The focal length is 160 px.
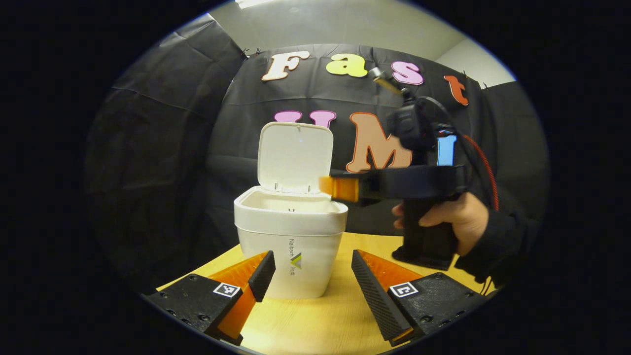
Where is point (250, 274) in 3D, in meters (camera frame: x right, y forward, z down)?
(-0.047, 0.085, 0.078)

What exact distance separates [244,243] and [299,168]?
246 millimetres

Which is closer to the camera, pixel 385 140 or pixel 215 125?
pixel 385 140

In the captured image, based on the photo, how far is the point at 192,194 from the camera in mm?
672

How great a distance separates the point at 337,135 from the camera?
26.11 inches

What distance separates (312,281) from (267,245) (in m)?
0.139

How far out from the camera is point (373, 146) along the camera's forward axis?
2.056 feet

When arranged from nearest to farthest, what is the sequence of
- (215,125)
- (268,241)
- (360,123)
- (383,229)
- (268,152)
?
(268,241) → (268,152) → (360,123) → (383,229) → (215,125)

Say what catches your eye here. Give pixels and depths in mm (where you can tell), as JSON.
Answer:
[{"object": "wooden table", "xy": [316, 320]}, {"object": "white desktop bin", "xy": [291, 246], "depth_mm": 225}]

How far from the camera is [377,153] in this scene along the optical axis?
633mm

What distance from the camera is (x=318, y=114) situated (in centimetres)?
66.6

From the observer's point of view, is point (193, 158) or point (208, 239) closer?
point (193, 158)

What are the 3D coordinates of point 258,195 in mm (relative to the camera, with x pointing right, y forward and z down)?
(-142, 370, 48)

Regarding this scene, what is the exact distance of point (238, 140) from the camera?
29.99 inches

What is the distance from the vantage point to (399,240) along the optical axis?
1.915 ft

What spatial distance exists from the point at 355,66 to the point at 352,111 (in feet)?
1.151

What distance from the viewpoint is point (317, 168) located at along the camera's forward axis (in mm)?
403

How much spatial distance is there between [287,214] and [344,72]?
33.17 inches
